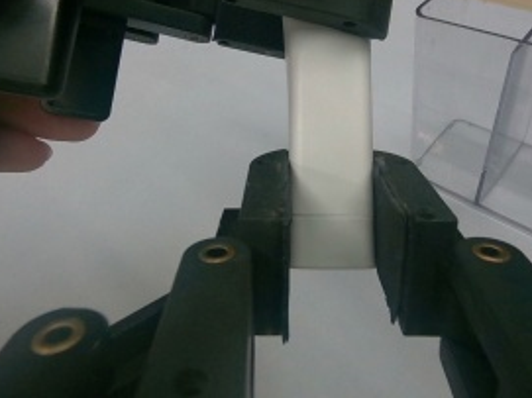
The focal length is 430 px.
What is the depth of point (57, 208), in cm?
27.0
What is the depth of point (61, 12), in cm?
8.3
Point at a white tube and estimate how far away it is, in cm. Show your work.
Position in the image: (326, 53)
Edge pixels: (291, 143), (369, 142)
Size in pixels = sqrt((369 - 291)^2 + (143 - 142)^2) = 78 px
Real size ≈ 1.6 cm
Depth = focal length * real size / size in pixels = 430 * 1.6 / 78 = 8.8 cm
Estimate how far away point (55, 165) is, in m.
0.298
